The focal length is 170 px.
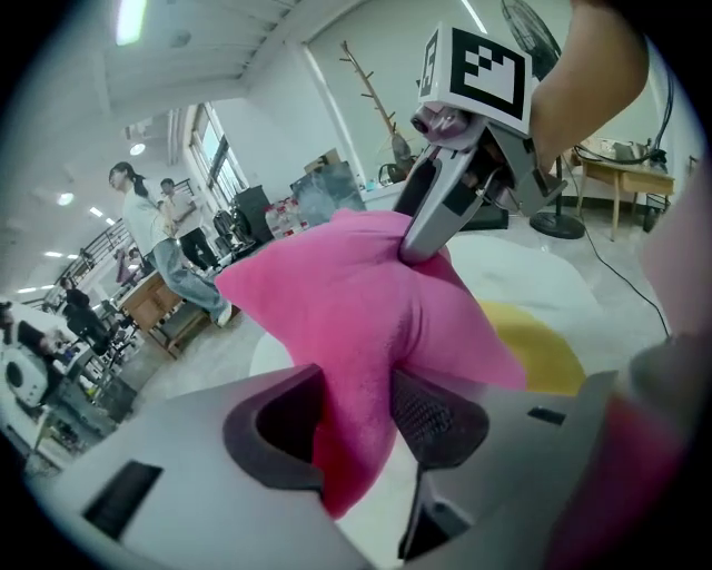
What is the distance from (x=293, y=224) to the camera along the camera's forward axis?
194.0 centimetres

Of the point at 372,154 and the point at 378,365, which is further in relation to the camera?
the point at 372,154

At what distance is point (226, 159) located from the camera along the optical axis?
3.200m

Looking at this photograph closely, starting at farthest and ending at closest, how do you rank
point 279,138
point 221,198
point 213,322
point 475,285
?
point 221,198, point 279,138, point 213,322, point 475,285

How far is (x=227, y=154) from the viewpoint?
302.6cm

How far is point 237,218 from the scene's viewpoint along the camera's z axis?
2327 millimetres

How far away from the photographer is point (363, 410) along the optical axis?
0.090 m

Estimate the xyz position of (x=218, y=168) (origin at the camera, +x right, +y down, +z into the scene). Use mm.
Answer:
(-3983, -3307, 3621)

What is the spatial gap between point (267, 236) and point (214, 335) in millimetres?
1745

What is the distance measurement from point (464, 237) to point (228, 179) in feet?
18.808

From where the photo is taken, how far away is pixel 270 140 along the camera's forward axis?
2015 mm

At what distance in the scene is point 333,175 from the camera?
1531mm

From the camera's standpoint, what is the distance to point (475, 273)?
40.9 cm

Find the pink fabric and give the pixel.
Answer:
[335,313]

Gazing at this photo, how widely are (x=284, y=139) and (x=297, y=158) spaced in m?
0.380

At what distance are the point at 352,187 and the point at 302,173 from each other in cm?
97.2

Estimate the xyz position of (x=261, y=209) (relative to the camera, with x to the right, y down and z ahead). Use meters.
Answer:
(-1.453, -1.122, 2.374)

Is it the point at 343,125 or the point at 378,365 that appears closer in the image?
the point at 378,365
